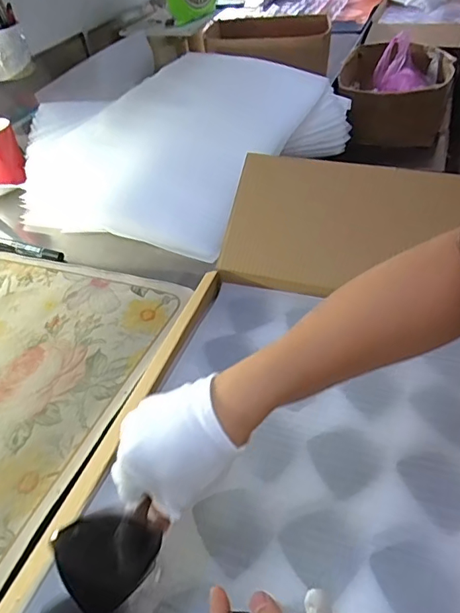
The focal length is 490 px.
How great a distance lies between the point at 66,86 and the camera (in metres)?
1.169

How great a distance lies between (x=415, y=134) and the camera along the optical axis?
1191 millimetres

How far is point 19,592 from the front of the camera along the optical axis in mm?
409

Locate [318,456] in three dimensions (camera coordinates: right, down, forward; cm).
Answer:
(9.0, 15.1, 50.1)

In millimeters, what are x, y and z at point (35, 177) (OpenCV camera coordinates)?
(-367, -245, 904)

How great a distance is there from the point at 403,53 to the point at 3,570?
3.982 feet

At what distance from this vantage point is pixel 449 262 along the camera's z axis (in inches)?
13.67

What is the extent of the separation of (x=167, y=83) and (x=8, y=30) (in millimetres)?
347

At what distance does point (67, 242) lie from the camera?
33.03 inches

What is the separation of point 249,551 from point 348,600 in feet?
0.291

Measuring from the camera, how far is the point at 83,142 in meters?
0.957

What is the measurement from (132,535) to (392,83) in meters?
1.193

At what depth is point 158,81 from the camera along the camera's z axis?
111.8 cm

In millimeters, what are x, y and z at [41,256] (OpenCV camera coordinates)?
(-300, -80, 770)

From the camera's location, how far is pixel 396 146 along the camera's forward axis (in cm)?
120.0

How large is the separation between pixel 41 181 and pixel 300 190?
1.680 ft

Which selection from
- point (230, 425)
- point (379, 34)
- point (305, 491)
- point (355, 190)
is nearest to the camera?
point (230, 425)

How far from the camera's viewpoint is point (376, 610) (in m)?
0.393

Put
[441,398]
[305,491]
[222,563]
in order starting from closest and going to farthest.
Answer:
[222,563] < [305,491] < [441,398]

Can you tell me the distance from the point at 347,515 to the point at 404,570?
2.42 inches

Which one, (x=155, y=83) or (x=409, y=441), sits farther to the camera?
(x=155, y=83)

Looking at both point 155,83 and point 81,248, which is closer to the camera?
point 81,248

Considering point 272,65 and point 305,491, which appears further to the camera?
point 272,65
